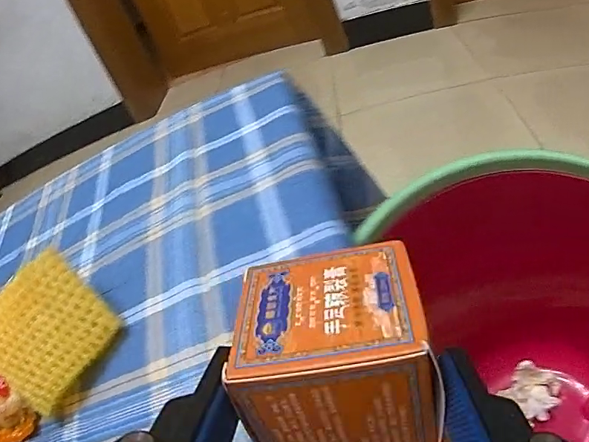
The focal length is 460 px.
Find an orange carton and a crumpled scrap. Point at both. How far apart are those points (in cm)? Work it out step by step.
Orange carton: pixel (338, 357), depth ≈ 9.9 cm
Crumpled scrap: pixel (535, 387), depth ≈ 38.9 cm
Gap in the image plane ≈ 21.8 cm
Depth gap = 38.9 − 9.9 = 29.0 cm
Distance = √(gap in the image plane² + depth gap²) = √(21.8² + 29.0²) = 36.3 cm
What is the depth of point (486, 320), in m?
0.388
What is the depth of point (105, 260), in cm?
30.5
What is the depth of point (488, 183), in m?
0.296
